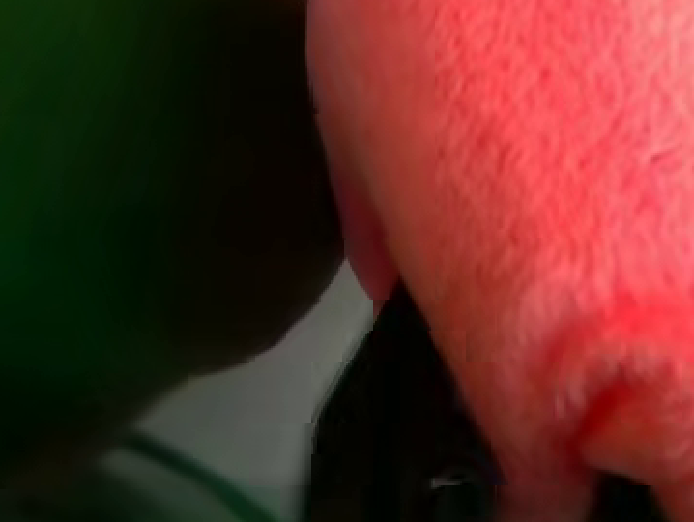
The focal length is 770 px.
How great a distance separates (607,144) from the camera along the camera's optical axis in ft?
0.167

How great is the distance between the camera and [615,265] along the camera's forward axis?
0.050m

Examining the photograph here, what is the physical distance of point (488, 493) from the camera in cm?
6.2

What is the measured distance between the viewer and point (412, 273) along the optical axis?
0.203 feet

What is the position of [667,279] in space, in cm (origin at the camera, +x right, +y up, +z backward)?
(2.2, -0.1, -5.0)

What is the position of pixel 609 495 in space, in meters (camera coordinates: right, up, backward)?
(0.020, -0.018, -0.058)

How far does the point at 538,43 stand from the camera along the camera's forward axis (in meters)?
0.053

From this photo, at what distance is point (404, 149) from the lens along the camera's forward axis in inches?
2.28

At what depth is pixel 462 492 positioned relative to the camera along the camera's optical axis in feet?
0.202

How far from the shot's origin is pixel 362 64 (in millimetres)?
61

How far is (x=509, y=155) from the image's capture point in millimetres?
53

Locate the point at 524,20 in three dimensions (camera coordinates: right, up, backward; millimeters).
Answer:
(13, 18, -54)

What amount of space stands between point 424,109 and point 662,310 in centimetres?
2.2
